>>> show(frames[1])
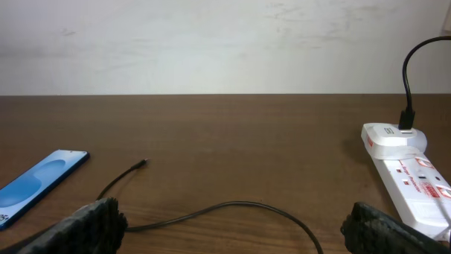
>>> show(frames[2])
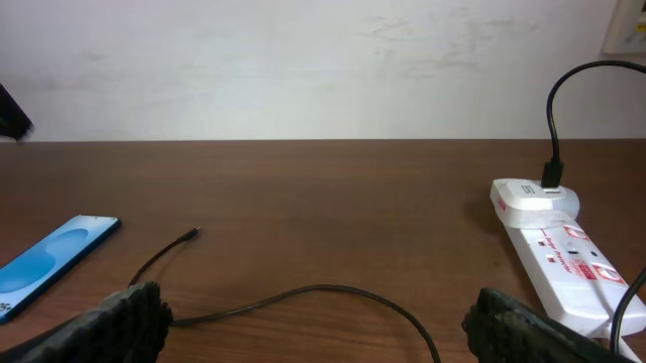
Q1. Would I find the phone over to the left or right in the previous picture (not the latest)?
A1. left

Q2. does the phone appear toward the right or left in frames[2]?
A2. left

